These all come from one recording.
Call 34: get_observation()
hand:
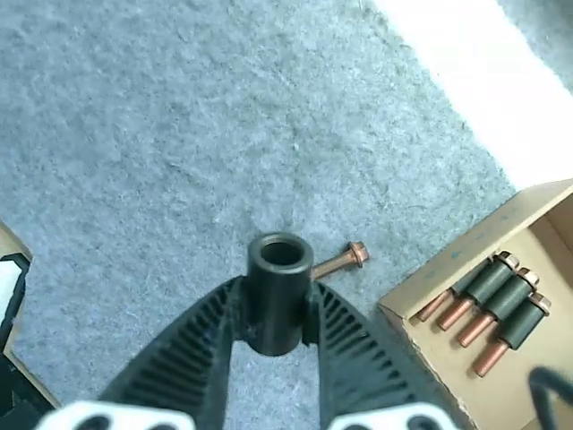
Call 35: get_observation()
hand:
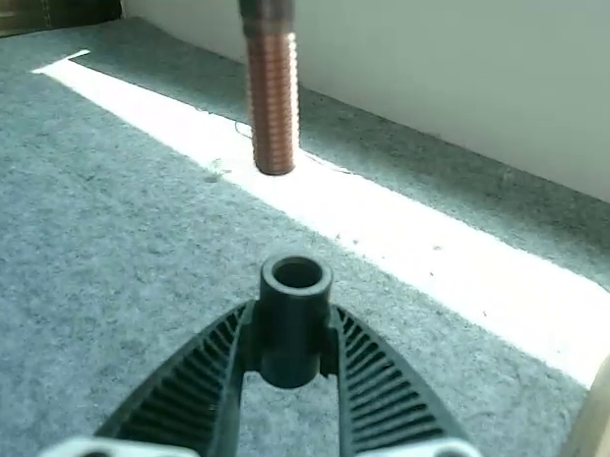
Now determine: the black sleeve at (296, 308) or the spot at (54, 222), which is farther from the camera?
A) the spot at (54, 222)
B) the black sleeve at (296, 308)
A
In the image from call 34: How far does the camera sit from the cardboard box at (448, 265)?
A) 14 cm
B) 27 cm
B
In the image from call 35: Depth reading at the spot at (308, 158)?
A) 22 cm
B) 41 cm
B
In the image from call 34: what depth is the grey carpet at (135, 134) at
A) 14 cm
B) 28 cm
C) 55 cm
B
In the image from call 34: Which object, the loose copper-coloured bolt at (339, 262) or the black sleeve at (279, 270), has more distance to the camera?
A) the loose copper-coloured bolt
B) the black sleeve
A
